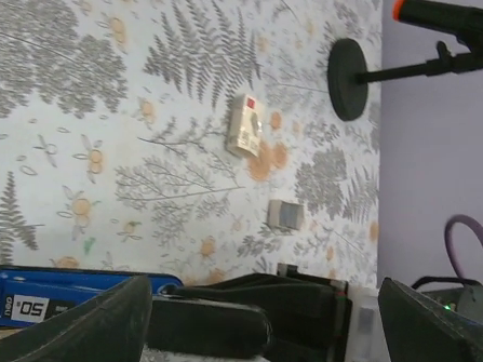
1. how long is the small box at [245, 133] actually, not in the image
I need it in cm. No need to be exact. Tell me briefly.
Taking its longest dimension, the small box at [245, 133] measures about 6 cm.
